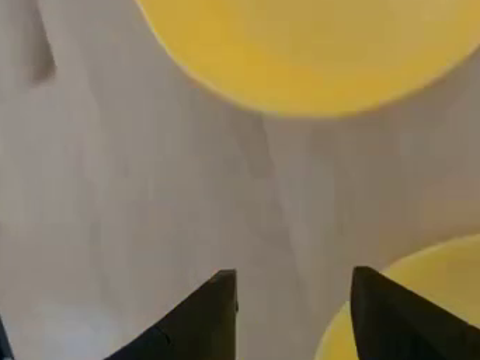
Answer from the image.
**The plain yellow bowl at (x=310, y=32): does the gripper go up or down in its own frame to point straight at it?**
up

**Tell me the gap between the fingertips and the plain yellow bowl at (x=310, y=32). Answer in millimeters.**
97

